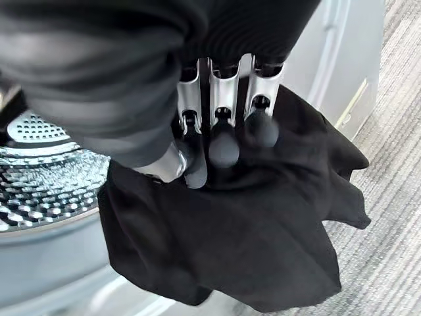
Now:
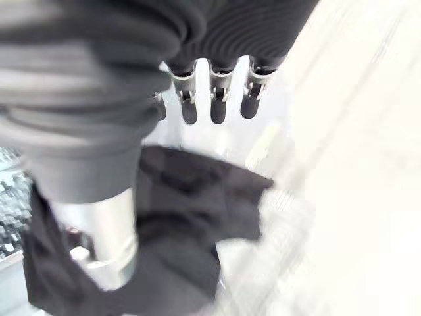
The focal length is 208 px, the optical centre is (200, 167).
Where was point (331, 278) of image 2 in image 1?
out of view
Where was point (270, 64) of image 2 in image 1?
on the gripper
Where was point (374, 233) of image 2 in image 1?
out of view
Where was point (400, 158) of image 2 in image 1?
out of view
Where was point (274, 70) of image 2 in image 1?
on the gripper
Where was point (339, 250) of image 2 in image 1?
out of view
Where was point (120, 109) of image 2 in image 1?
on the gripper
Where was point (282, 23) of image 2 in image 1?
on the gripper
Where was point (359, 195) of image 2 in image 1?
out of view
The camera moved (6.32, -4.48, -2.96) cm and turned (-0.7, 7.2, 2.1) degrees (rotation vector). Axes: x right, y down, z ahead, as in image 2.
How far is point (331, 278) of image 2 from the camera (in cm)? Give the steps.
Match in image 1: out of view, so can't triangulate
Estimated depth ≈ 34.3 cm
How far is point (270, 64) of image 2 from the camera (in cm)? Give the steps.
Match in image 1: it moves with the camera, so can't triangulate
Estimated depth ≈ 10.0 cm
